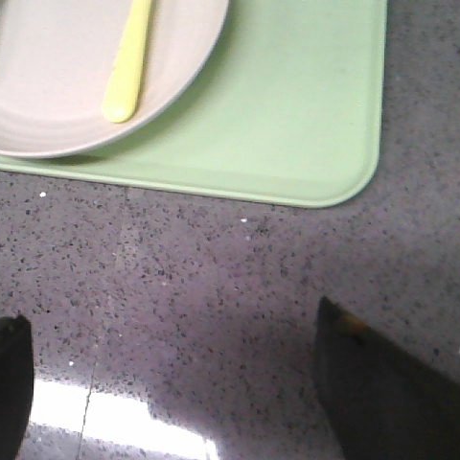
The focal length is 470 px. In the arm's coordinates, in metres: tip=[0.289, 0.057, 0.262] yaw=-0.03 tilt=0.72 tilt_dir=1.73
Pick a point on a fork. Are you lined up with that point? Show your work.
Fork: pixel (127, 59)
Where the gripper would land, going straight down: (219, 369)
Gap right in the image ≈ -0.046 m
Gap up in the image ≈ 0.193 m
Image right, in the arm's axes = (cos(yaw), sin(yaw)) = (cos(-0.03), sin(-0.03)) = (1.000, -0.030)
Image up, in the arm's axes = (-sin(yaw), cos(yaw)) = (0.030, 1.000)
Move = gap right * image right + gap up * image up = -0.046 * (1.000, -0.030) + 0.193 * (0.030, 1.000) = (-0.040, 0.194) m
Target = tip + move = (0.289, 0.057) + (-0.040, 0.194) = (0.249, 0.251) m
Length of the move = sqrt((-0.040)^2 + 0.194^2) = 0.198 m
Lined up (within 0.02 m)? 0.198 >= 0.02, so no
